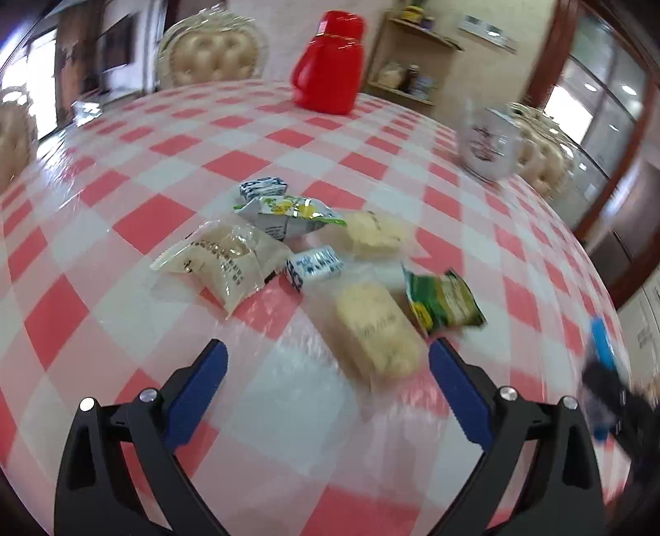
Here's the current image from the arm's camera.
**Question:** After turning this image 90 degrees to the left, is the yellow-green packet @ (441, 302) in the bottom or top half?
**Answer:** top

**Question:** From the camera's view, which of the two is not the leftmost: the yellow-green packet @ (441, 302) or the lemon packet @ (283, 216)?
**Answer:** the yellow-green packet

